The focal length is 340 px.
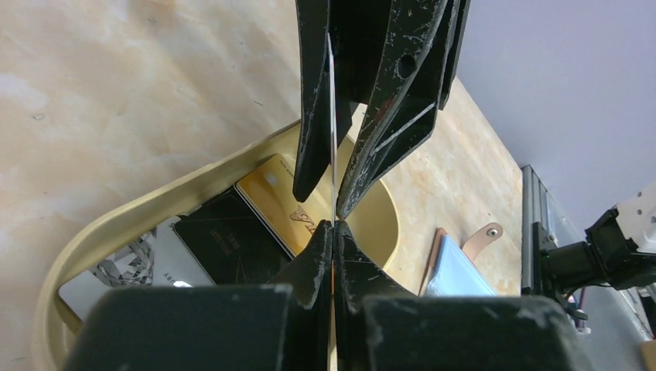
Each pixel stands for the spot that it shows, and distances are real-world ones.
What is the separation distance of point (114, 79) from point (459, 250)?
0.316 m

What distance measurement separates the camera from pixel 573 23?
59.7 centimetres

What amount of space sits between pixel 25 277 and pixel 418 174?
0.328 metres

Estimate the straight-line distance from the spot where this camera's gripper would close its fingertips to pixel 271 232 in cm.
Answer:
5.2

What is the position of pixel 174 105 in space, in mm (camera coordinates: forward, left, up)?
(196, 94, 47)

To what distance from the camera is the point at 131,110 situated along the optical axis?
0.583ft

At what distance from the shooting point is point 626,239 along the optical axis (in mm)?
410

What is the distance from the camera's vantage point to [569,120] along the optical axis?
26.57 inches

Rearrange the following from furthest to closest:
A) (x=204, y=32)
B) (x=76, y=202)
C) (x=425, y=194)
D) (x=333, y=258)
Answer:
1. (x=425, y=194)
2. (x=204, y=32)
3. (x=76, y=202)
4. (x=333, y=258)

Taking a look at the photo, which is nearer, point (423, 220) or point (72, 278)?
point (72, 278)

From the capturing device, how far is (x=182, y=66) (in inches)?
8.38

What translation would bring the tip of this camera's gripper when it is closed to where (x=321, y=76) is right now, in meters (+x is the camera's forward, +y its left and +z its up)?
(0.005, 0.006, 0.070)

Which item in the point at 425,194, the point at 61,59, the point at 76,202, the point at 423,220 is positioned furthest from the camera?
the point at 425,194

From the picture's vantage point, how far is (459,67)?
71.4 cm

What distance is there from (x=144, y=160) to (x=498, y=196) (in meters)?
0.501

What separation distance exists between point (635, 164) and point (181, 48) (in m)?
0.835

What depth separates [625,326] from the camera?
700mm

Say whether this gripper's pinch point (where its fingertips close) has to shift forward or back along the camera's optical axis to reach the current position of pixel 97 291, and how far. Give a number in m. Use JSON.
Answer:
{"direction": "back", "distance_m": 0.023}

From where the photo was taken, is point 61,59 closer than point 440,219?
Yes

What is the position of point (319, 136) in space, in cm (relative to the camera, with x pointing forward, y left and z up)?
(17.2, 0.7, 2.5)

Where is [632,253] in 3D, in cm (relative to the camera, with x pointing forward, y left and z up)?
(40.2, -36.3, -8.2)

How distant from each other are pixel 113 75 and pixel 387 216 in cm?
18.3

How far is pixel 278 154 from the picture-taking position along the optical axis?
0.717ft

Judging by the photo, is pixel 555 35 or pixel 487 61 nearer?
pixel 555 35

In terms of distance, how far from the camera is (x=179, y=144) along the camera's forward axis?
0.618 feet

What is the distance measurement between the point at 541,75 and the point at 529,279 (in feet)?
1.397

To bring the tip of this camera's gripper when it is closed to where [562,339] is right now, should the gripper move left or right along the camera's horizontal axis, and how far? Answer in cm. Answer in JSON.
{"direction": "right", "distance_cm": 2.1}
